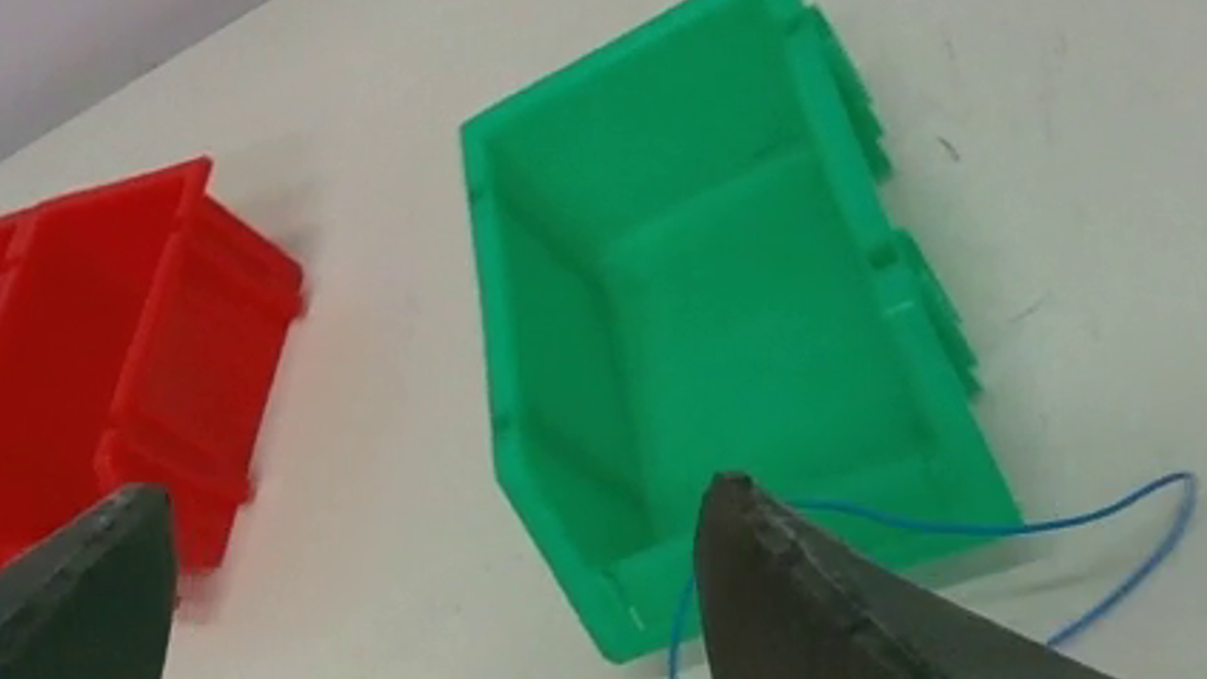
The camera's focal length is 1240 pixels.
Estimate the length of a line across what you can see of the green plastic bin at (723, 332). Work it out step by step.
Actual span ≈ 12.0 cm
Edges: (491, 400), (904, 233)
Span in pixels = √((904 − 491)² + (400 − 233)²) = 445 px
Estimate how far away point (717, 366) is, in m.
0.414
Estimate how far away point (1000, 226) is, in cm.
37.8
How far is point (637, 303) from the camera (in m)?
0.446
